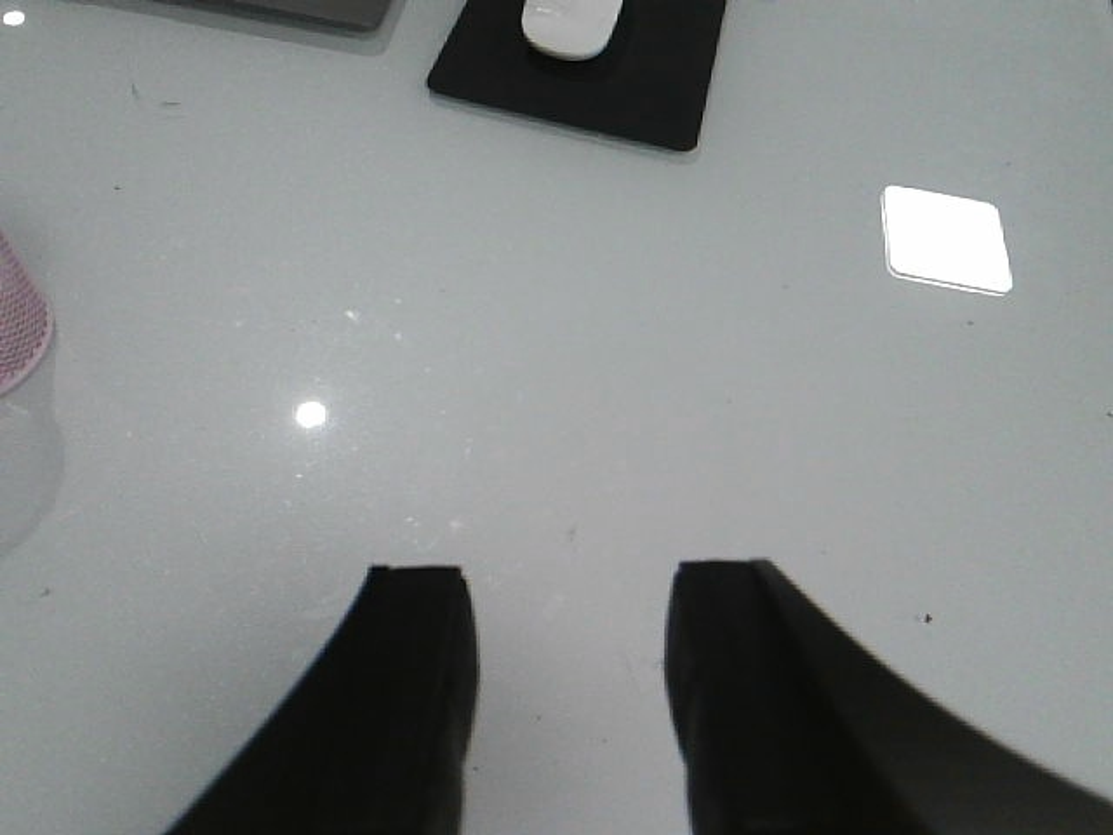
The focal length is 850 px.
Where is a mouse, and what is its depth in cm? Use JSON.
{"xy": [569, 30], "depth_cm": 52.2}
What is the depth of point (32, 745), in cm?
29.3
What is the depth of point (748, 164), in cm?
50.1
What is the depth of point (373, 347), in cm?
40.0
